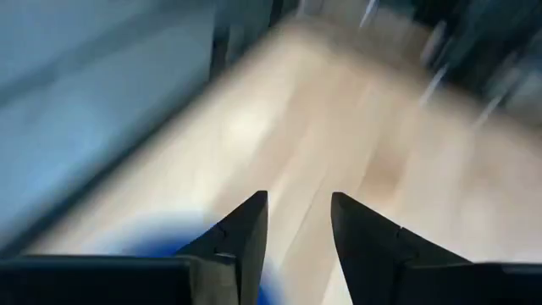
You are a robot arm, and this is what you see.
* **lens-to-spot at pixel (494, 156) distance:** 15.1 in
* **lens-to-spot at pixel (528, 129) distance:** 17.1 in
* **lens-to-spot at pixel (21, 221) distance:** 8.7 in
